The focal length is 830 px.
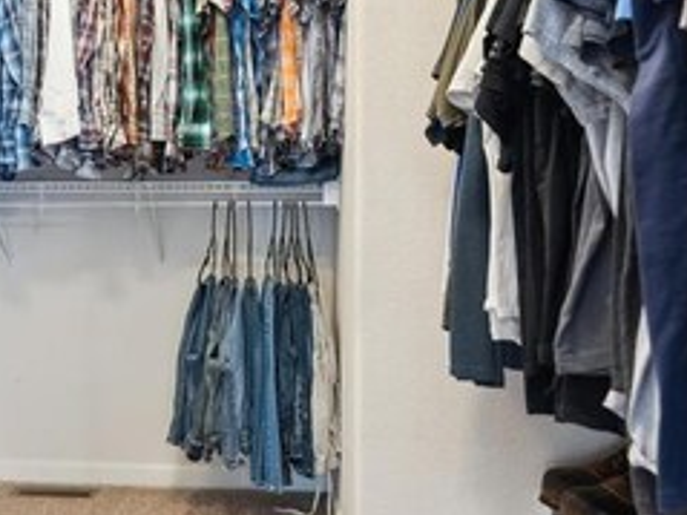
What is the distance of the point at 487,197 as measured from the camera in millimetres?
1356

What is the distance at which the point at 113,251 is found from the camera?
2.51 meters

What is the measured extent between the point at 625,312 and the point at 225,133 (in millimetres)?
1329

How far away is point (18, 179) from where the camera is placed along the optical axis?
2.40 m

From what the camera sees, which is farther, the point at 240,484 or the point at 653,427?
the point at 240,484

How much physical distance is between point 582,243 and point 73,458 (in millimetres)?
1963

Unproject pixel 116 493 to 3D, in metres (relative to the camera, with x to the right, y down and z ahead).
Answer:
(-0.69, 0.70, 2.44)

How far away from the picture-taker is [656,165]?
0.77 meters

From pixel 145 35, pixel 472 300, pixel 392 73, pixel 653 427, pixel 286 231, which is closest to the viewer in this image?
pixel 653 427

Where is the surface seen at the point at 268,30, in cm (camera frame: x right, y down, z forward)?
(-20, -57, 205)

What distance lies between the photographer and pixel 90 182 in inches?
94.1

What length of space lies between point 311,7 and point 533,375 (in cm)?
115

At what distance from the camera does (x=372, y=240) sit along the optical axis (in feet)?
5.48

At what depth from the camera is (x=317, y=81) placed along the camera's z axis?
2.05 metres

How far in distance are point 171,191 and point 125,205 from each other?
0.73 ft

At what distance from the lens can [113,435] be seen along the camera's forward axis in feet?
8.33

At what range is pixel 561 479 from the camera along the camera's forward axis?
1626mm

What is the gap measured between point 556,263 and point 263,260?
1462 millimetres

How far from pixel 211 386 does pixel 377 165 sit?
92 cm

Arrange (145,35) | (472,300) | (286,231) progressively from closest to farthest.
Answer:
(472,300)
(145,35)
(286,231)

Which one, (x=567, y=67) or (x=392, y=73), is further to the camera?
(x=392, y=73)

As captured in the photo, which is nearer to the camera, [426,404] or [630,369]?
[630,369]

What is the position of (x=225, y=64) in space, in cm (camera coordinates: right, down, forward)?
(-31, -49, 205)
